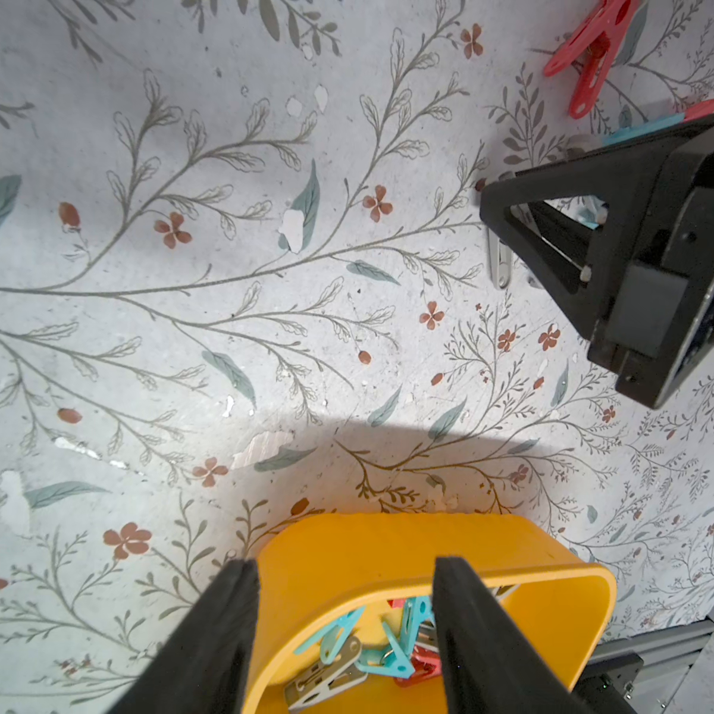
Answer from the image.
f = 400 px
To line up on the red clothespin seen at column 599, row 38, the camera view shows the gripper should go up.
Along where the gripper points, the separation between its tips and the red clothespin seen at column 599, row 38 is 17.1 centimeters.
The TCP must translate sideways to align with the red clothespin seen at column 599, row 38, by 11.7 centimeters to the right.
